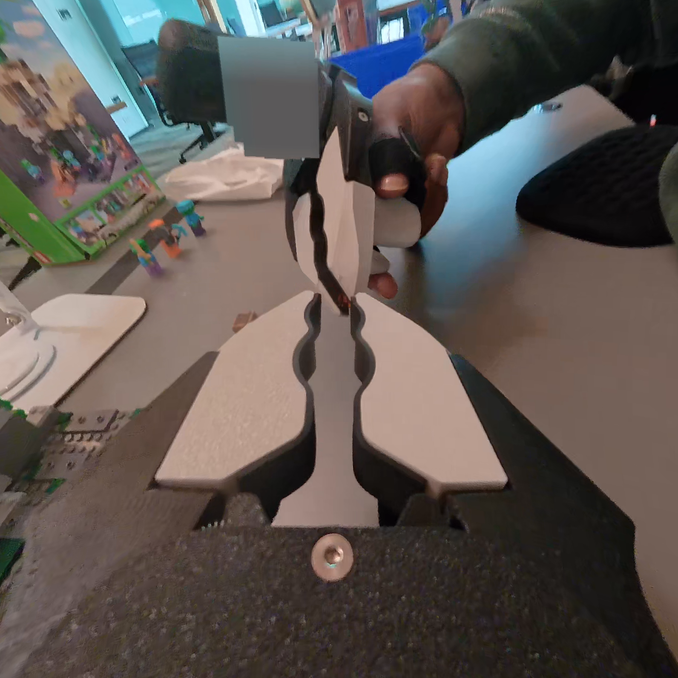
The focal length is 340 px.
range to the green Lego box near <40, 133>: 16 inches
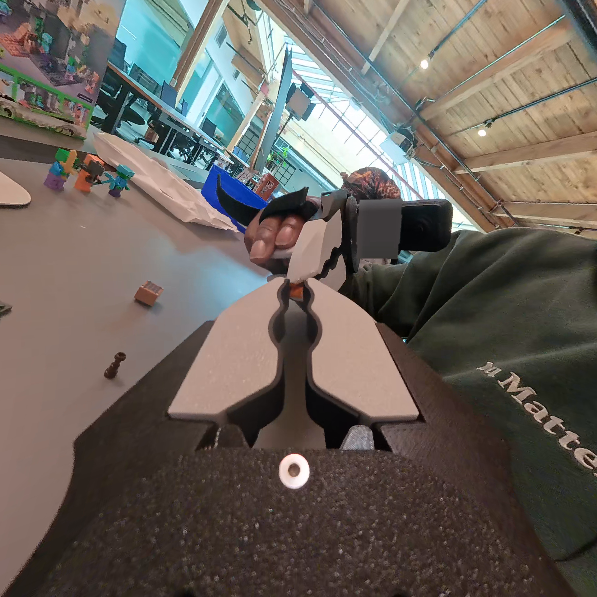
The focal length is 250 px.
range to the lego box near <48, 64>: 13 inches
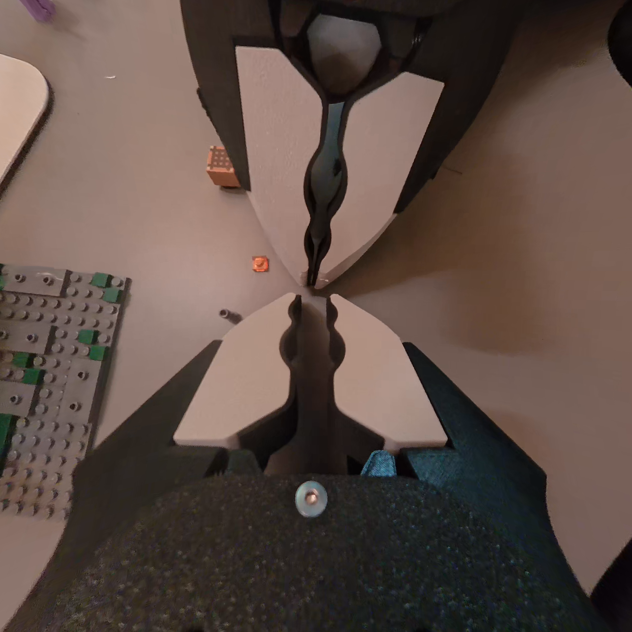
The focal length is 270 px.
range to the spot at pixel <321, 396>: 6 inches
